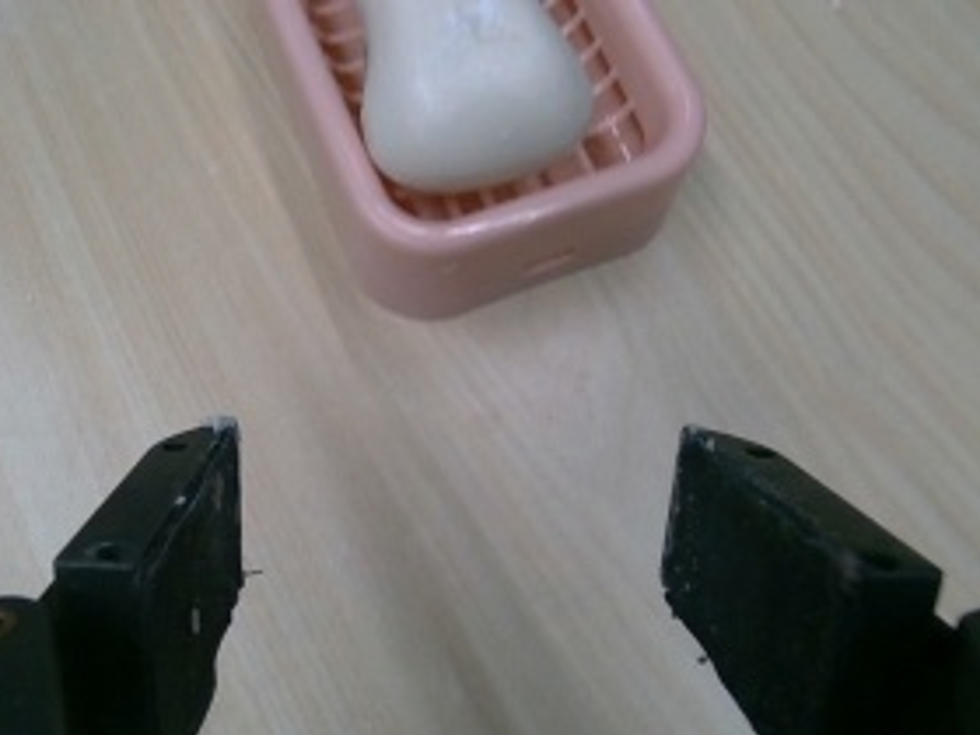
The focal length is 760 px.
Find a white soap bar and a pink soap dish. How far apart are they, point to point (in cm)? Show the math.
White soap bar: at (477, 99), depth ≈ 15.8 cm
Pink soap dish: at (446, 253), depth ≈ 16.5 cm
Gap across the image ≈ 3.1 cm
Depth gap = 16.5 − 15.8 = 0.7 cm
Straight-line distance = √(gap across the image² + depth gap²) = √(3.1² + 0.7²) = 3.2 cm
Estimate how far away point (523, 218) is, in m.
0.165
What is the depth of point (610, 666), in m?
0.171
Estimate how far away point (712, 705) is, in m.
0.168
